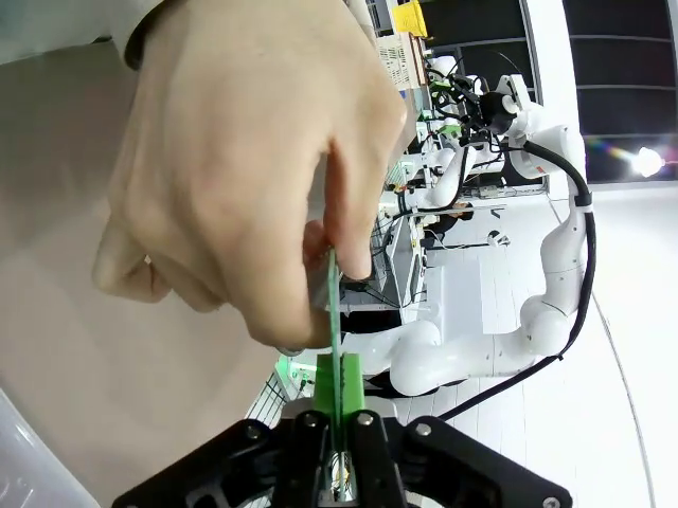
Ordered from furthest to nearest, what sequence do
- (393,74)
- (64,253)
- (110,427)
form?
(393,74)
(110,427)
(64,253)

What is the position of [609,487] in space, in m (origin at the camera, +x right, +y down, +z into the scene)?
(1.809, 1.523, 1.754)

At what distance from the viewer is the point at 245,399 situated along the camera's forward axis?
0.60 m

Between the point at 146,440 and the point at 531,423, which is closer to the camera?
the point at 146,440

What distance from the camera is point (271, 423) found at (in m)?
0.91

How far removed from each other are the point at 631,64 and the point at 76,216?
5799 mm

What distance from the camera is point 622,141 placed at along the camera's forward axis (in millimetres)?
4082

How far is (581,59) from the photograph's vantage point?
12.368ft

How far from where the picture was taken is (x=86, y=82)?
33.3cm

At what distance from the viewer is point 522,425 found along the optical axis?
241.0cm

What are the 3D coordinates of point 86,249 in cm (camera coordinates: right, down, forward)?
(-26.9, -1.1, 34.6)

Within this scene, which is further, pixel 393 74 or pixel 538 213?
pixel 538 213

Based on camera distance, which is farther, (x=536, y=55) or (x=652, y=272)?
(x=536, y=55)

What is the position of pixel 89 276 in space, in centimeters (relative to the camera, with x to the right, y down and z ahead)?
(-26.6, 1.8, 34.9)

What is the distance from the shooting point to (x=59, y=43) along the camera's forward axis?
288 mm

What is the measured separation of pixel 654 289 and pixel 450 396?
7.842ft

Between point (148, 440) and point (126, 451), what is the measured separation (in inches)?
1.49

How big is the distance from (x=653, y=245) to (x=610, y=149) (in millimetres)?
1635

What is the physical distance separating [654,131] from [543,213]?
2222 mm

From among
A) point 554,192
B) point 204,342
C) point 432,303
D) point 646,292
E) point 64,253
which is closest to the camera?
point 64,253

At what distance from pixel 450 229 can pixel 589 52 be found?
311.7cm

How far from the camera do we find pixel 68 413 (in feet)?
0.98

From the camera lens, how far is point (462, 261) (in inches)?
94.16
